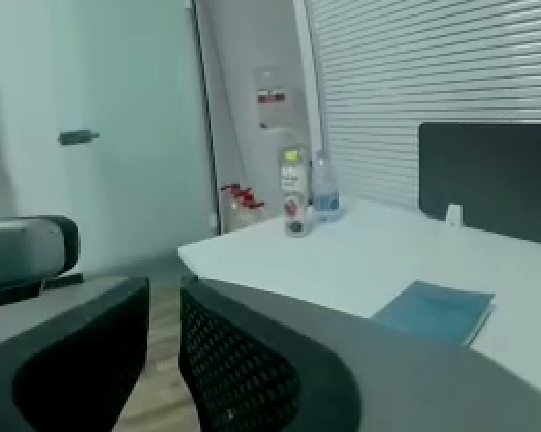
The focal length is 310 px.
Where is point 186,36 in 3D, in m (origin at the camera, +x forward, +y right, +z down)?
(1.608, -0.454, -1.062)

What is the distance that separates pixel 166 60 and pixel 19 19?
0.940m

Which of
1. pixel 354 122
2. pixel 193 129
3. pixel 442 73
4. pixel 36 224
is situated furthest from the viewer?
pixel 193 129

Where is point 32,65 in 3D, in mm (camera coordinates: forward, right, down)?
(1251, -1312, -797)

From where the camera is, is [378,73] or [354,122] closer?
[378,73]

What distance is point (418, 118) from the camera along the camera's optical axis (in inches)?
32.81

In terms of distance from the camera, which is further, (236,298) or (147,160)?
(147,160)

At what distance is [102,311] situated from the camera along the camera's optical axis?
84 mm

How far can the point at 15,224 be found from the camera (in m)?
0.087

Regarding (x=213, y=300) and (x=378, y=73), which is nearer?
(x=213, y=300)

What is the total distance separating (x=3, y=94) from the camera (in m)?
1.206

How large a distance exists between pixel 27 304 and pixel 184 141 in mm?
1818

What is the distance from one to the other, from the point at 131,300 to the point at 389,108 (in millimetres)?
939

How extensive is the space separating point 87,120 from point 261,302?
1703 mm

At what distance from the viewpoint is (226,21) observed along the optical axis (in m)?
1.928

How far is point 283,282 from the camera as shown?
25.96 inches

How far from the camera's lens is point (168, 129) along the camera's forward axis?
66.76 inches

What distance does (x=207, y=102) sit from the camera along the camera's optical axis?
1.787 metres

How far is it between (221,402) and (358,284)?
0.576 metres

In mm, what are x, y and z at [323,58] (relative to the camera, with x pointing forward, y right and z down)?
(1004, 204, -513)

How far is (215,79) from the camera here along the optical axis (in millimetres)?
1921

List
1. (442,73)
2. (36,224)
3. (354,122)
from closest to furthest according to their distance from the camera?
(36,224), (442,73), (354,122)

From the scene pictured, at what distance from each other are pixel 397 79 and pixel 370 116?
14.2 centimetres
